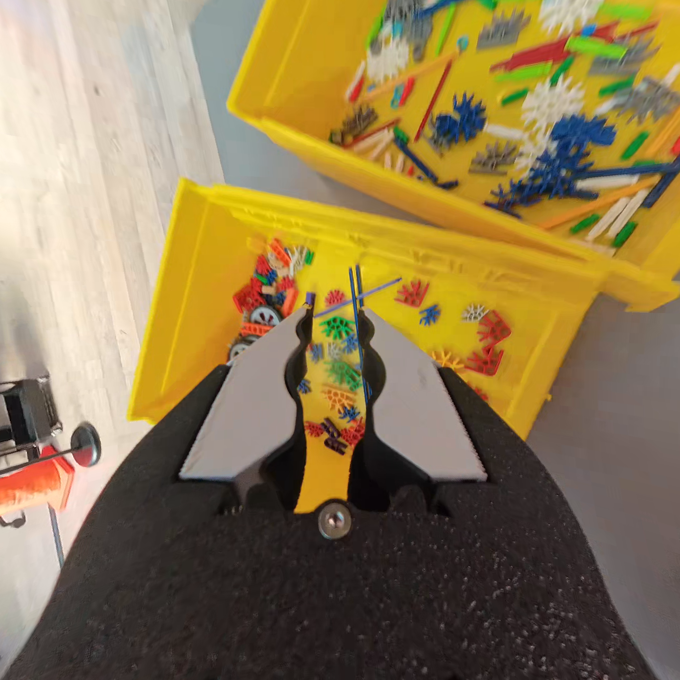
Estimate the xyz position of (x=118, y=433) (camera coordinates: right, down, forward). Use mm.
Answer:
(-1186, 501, 1526)

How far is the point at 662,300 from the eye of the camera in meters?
0.137

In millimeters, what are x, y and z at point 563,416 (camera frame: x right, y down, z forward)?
(169, 58, 216)

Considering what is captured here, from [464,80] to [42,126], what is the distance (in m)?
2.657

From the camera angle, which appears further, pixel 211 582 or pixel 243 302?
pixel 243 302

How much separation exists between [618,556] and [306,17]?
442 millimetres

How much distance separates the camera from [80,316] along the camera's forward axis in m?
1.621

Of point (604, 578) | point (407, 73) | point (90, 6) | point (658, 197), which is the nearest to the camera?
point (658, 197)

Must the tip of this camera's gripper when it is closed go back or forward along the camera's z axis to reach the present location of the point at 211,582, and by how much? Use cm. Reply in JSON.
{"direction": "back", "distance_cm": 10.8}

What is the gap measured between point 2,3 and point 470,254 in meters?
3.607

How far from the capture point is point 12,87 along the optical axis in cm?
185.2

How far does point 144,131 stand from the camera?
4.568ft

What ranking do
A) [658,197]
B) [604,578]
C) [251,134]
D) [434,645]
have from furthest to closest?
1. [251,134]
2. [604,578]
3. [658,197]
4. [434,645]

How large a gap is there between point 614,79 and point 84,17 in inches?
102.74

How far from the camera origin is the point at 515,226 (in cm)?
14.1

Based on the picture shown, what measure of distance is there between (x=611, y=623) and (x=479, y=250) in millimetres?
143

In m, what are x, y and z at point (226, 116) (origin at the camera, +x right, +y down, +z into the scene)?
(-0.132, -0.259, 0.331)

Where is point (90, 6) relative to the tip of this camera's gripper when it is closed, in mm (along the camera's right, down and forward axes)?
(-1337, -1775, 1377)

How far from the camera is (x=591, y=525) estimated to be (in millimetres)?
212

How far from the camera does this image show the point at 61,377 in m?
1.717

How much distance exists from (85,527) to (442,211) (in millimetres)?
205

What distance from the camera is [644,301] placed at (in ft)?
0.496

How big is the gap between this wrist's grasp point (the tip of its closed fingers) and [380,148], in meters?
0.188

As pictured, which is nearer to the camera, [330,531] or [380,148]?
[330,531]

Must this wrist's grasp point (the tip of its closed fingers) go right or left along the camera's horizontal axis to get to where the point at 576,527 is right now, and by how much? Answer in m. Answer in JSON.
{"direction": "right", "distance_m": 0.045}

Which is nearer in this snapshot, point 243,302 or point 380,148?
point 380,148

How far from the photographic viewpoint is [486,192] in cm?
22.9
